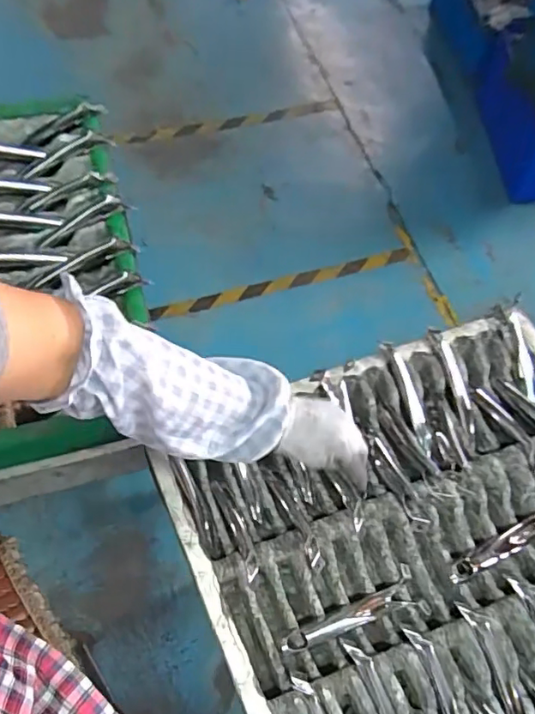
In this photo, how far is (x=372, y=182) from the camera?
6.177ft

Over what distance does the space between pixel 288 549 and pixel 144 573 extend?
69.0 cm

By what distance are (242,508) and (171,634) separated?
2.013 feet

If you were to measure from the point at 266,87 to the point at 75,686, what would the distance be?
1.986 meters

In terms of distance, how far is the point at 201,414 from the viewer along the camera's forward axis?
0.516m

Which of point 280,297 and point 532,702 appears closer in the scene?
point 532,702

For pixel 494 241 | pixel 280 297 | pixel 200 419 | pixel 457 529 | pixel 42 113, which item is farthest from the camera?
pixel 494 241

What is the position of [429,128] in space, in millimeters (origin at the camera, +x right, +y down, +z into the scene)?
(528, -686, 2164)

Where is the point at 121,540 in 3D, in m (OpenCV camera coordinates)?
(-0.348, 0.440, 1.206)

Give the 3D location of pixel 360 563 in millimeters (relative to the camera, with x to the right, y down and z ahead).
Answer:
(110, 248, 606)

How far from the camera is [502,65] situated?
197.4cm

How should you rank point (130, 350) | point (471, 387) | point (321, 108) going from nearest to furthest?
point (130, 350) < point (471, 387) < point (321, 108)

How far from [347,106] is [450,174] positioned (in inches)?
15.66

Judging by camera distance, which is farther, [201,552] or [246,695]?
[201,552]

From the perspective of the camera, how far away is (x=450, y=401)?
0.749m

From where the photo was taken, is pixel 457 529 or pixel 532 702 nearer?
pixel 532 702

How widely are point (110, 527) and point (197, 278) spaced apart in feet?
2.413

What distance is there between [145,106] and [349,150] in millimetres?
698

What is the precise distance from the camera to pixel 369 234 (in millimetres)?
1785

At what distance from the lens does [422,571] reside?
0.613 meters

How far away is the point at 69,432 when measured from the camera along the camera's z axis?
0.635 m

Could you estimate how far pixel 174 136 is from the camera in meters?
1.933

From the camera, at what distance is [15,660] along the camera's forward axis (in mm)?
417
